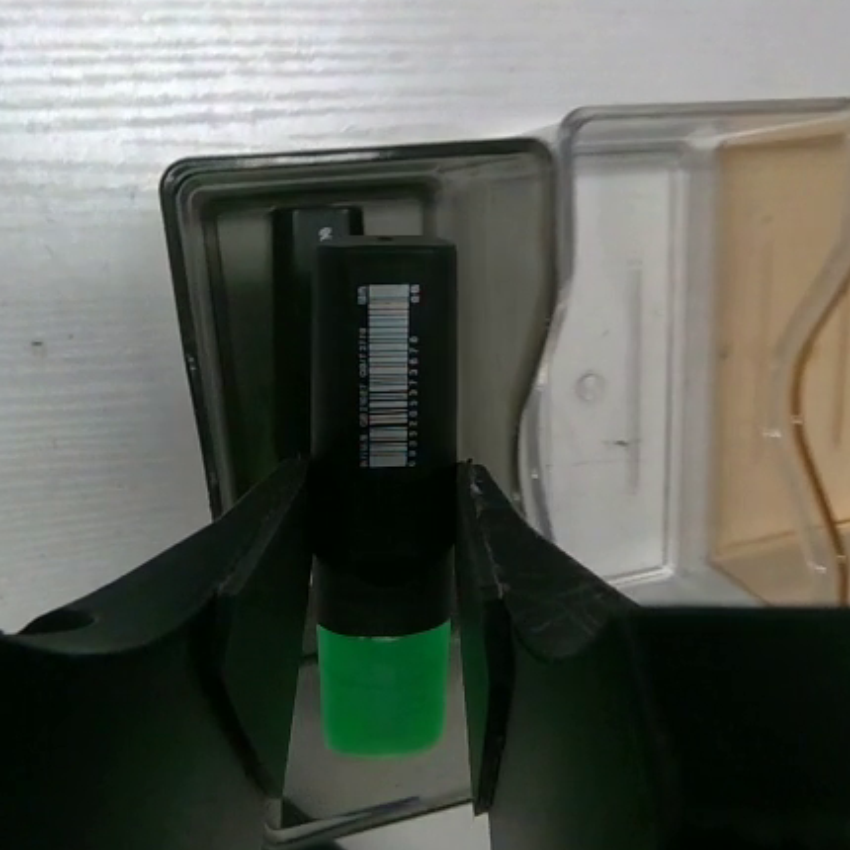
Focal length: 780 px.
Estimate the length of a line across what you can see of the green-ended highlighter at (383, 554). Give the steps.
Real span: about 9.4 cm
Opposite edges: (383, 238), (383, 756)
Apparent span = 756 - 238 = 518 px
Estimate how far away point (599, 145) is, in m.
0.231
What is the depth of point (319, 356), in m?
0.132
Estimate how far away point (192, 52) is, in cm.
19.6
